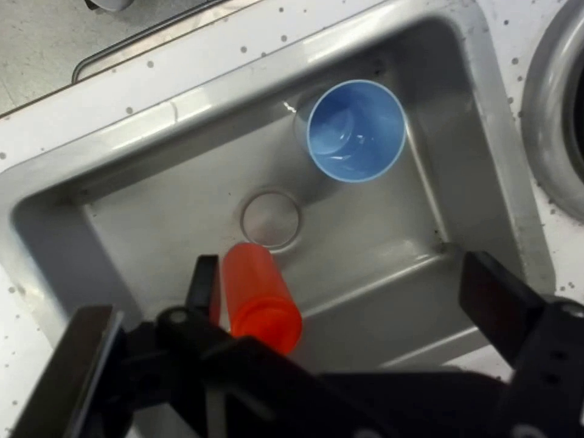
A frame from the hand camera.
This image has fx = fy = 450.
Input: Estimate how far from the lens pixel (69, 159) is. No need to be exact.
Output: 20 cm
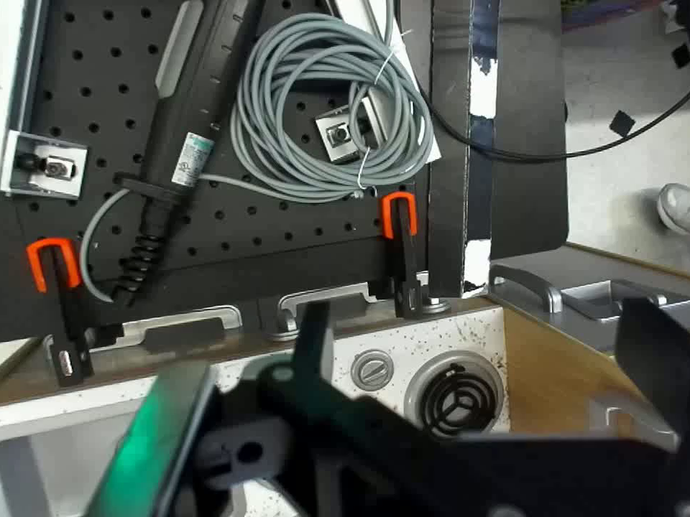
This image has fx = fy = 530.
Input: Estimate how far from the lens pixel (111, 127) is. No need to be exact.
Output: 40 cm
